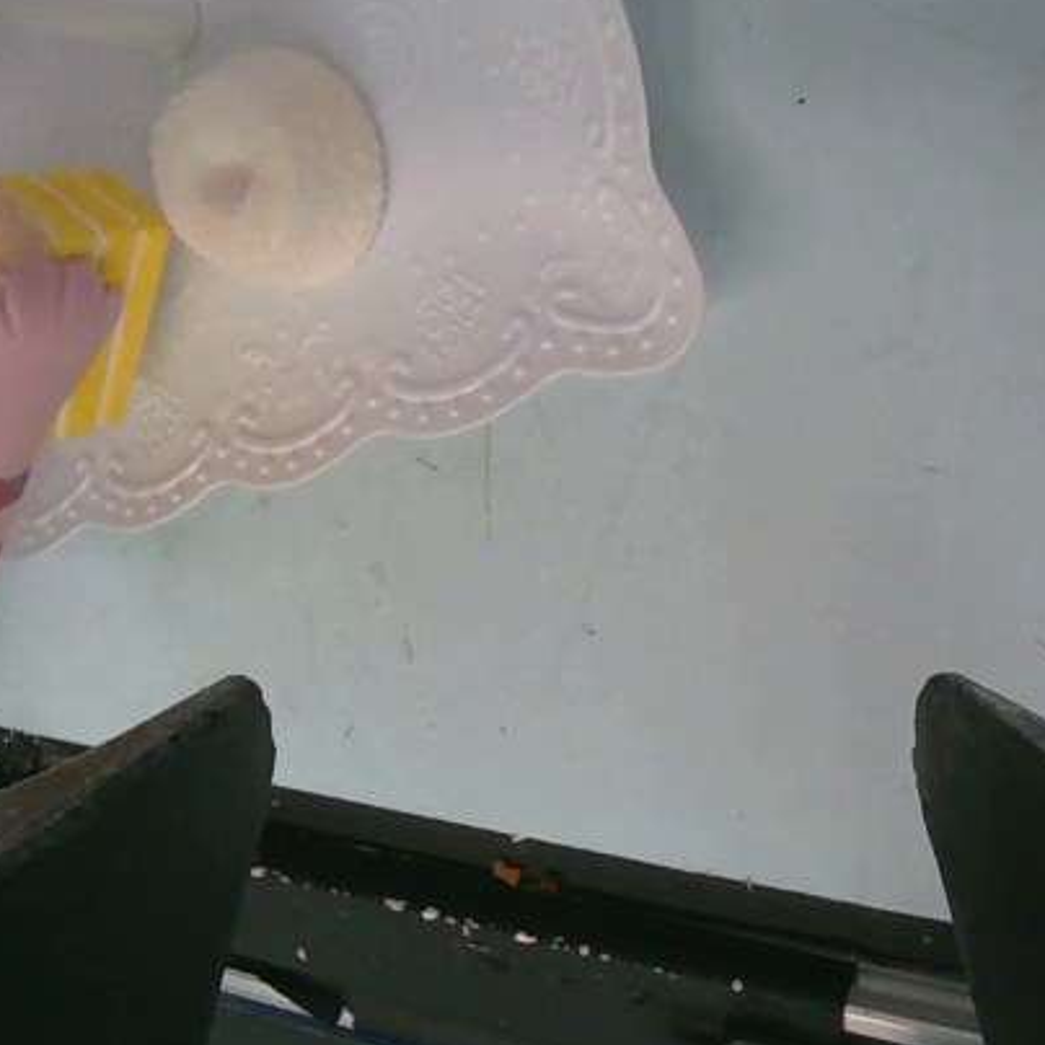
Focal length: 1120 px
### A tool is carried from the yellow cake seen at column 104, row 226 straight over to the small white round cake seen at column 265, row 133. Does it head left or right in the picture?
right

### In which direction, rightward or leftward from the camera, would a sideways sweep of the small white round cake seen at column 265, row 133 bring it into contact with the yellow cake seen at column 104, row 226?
leftward

